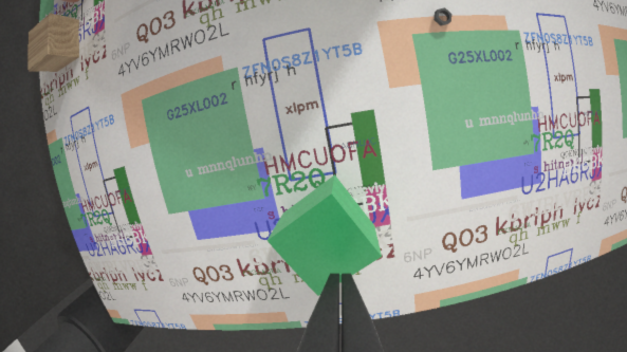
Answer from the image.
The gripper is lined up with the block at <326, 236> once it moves 0.3 in left and 0.7 in up.
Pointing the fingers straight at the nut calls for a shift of 2.5 in right and 5.4 in up.
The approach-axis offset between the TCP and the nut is 2.1 in.
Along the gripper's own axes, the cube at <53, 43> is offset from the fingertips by 8.3 in left, 5.7 in up and 1.3 in forward.
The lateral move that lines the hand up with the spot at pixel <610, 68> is 8.4 in right.
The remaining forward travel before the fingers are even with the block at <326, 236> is 0.6 in.
